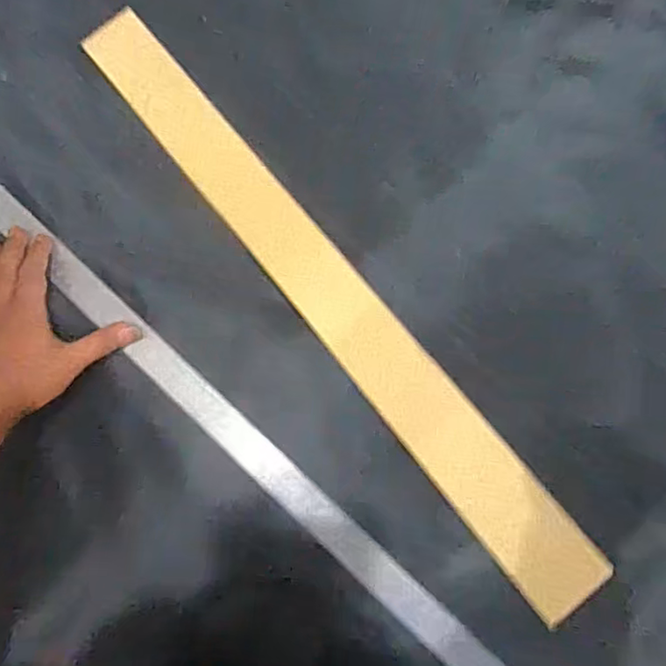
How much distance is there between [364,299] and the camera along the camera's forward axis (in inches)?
20.08

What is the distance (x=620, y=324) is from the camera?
531mm

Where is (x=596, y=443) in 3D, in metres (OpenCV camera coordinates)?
(0.225, 0.094, 0.525)

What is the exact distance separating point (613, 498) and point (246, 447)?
30.4 cm

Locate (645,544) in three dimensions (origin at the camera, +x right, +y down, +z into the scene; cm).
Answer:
(24.3, 16.4, 48.3)

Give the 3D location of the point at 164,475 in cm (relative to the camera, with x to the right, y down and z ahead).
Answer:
(-14.3, 12.1, 51.1)

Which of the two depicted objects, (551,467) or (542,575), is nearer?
(542,575)

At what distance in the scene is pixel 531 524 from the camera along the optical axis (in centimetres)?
49.1

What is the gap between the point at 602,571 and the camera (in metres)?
0.486

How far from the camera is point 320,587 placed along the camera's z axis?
49.3cm

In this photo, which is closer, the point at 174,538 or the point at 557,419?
the point at 174,538

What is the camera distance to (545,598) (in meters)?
0.487

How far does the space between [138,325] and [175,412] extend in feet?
0.268

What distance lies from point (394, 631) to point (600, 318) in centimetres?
31.9

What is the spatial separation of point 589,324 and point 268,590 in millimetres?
362

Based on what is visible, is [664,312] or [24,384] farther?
[664,312]

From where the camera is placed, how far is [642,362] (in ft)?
1.683

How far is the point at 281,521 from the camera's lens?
502mm

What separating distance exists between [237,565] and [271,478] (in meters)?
0.075

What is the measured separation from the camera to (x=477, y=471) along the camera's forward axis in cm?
49.9

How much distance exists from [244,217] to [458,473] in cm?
28.1
